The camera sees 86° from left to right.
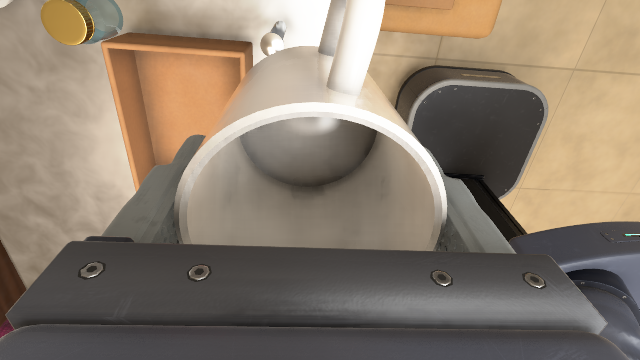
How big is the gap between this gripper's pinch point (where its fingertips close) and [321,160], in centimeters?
3.9

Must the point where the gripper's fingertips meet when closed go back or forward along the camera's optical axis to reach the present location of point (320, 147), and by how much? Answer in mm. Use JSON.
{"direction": "forward", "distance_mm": 34}

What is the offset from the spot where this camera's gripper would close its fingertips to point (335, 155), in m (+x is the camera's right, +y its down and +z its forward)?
(0.014, -0.004, 0.037)

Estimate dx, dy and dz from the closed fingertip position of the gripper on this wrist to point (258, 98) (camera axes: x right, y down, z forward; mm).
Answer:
(-14, -15, -59)

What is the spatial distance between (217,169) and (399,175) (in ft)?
0.263

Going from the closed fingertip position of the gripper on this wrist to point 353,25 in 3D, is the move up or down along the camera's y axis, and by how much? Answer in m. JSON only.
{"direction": "up", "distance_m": 0.032}

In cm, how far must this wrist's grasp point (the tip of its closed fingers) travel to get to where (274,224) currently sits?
3.9

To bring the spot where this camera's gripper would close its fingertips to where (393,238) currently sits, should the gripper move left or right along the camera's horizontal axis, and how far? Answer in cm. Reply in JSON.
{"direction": "right", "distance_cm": 3.6}

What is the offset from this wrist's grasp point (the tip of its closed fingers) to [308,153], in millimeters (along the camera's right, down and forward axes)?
(-2, -6, 36)

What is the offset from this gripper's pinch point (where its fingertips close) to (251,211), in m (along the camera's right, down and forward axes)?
(-0.029, 0.026, 0.006)

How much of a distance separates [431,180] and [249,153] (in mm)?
120

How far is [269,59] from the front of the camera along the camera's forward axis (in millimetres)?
159

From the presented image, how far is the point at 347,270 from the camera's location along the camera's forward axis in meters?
0.073

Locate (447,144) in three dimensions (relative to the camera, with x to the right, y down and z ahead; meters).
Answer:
(0.447, -0.124, 1.200)

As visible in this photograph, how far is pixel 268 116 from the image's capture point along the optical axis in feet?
0.301

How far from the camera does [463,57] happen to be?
1.292 m

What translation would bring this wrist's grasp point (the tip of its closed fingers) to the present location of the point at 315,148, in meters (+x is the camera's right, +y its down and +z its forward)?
(0.002, -0.008, 0.034)

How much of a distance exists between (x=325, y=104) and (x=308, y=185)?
122 millimetres

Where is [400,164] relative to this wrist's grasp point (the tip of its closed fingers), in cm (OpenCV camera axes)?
(4.0, 0.3, -1.2)

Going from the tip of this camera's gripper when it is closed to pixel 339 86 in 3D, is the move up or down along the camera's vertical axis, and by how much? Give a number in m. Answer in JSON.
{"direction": "up", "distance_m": 0.018}
